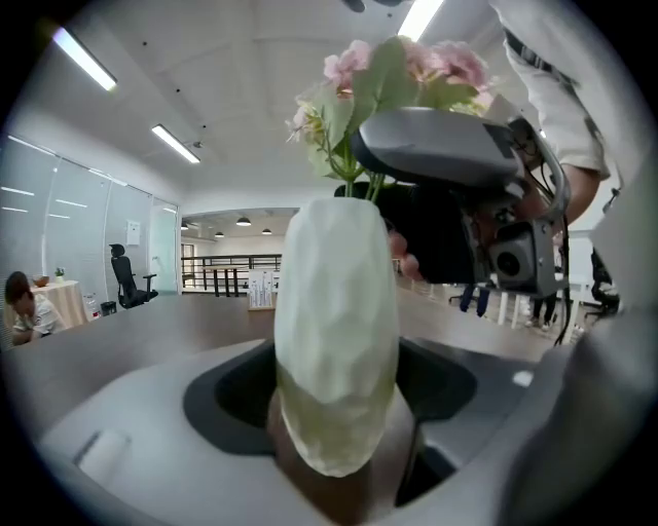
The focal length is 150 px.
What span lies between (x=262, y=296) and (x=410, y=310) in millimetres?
513

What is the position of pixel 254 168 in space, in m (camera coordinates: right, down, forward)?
(-1.948, -2.353, 3.308)

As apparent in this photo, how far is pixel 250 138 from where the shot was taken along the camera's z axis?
8.719ft

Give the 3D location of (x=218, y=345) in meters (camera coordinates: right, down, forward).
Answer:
(-0.243, 0.178, 0.264)

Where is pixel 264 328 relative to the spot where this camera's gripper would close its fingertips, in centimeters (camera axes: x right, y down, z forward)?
(-18.5, 12.0, 26.1)

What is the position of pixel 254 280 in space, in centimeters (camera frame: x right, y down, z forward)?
(-27.8, 6.7, 51.9)

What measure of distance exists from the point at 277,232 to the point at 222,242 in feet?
6.567

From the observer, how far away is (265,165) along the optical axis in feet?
10.995

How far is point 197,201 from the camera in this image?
309.5cm

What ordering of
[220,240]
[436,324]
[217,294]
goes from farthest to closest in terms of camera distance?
1. [220,240]
2. [217,294]
3. [436,324]

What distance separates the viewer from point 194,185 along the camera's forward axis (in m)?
3.056

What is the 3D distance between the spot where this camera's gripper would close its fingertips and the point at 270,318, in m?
0.391

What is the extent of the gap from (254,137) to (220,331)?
13.173 ft

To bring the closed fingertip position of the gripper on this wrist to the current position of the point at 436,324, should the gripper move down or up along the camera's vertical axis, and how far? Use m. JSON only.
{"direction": "down", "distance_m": 0.113}

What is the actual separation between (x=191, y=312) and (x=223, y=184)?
4.175 meters

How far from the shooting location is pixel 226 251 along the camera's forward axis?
4763mm

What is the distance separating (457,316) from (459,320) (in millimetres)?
26

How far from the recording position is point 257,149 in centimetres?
304.3

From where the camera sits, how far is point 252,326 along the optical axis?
0.375 metres

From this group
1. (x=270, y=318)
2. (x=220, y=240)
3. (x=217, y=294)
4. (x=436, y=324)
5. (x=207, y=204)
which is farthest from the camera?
(x=220, y=240)

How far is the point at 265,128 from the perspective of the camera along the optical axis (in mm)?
2484

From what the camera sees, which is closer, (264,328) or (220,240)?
(264,328)

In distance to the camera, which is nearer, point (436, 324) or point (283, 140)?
point (436, 324)

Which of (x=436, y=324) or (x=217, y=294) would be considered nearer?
(x=436, y=324)

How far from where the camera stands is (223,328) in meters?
0.345

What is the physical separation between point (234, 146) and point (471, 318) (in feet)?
15.206
